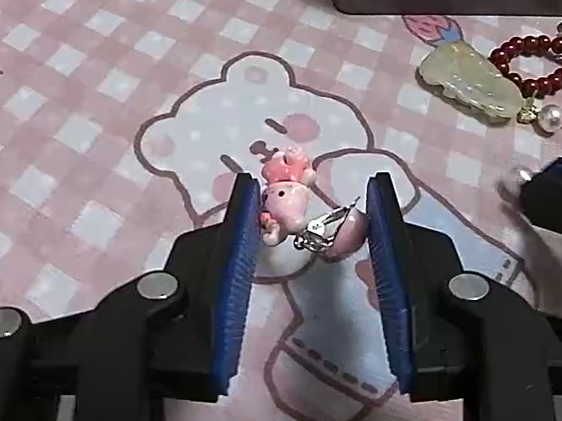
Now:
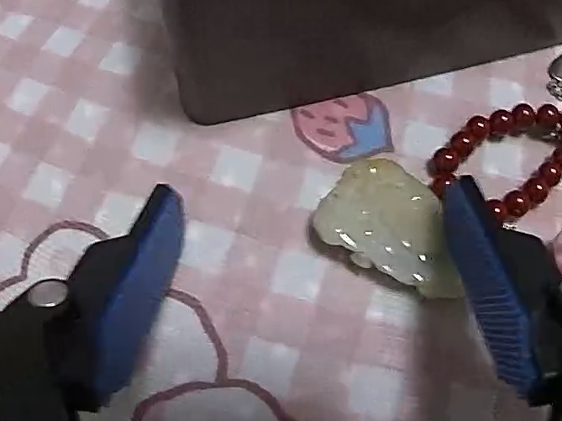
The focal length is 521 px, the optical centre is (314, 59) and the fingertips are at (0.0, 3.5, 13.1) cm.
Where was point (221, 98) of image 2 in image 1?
out of view
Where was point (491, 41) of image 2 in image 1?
[520, 4]
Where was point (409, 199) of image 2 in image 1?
[478, 63]
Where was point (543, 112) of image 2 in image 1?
[556, 41]
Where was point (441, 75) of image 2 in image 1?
[491, 15]
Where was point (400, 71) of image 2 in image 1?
[466, 7]
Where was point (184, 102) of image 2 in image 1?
out of view
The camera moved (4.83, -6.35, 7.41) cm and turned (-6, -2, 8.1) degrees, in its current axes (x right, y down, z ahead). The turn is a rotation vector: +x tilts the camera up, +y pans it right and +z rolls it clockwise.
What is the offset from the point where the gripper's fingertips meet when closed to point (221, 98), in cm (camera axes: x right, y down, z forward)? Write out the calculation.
Same point in image 1: out of view, so can't triangulate
Depth ≈ 13.7 cm
Right of the camera = (x − centre x) × depth / focal length = (221 − 314) × 13.7 / 521 = -2.4 cm
Down from the camera = (y − centre y) × depth / focal length = (98 − 59) × 13.7 / 521 = 1.0 cm
Offset = (right, down, depth) − fingertips = (-2.4, 1.0, 13.7) − (0.0, 3.5, 13.1) = (-2.4, -2.5, 0.6) cm
Between the fingers? no
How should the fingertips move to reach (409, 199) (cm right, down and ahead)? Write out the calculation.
Same point in image 1: (478, 63)
Lens distortion: small
Without the rotation = (478, 63) rotated by (6, 2, -8.1) degrees = (494, -17)
Parallax in y = -17 − 199 = -216 px
Pixels from centre = -17 − 59 = -76 px
Depth = (focal length × move down − pixels from centre × move ahead) / parallax = (521 × (-6.35) − (-76) × 7.41) / (-216) = (-3308.35 − (-563.16)) / (-216) = -2745.19 / (-216) = 12.7 cm
Right of the camera = (x − centre x) × depth / focal length = (409 − 314) × 12.7 / 521 = 2.3 cm
Down from the camera = (y − centre y) × depth / focal length = (199 − 59) × 12.7 / 521 = 3.4 cm
Offset = (right, down, depth) − fingertips = (2.3, 3.4, 12.7) − (0.0, 3.5, 13.1) = (2.3, -0.1, -0.4) cm
Between the fingers? maybe
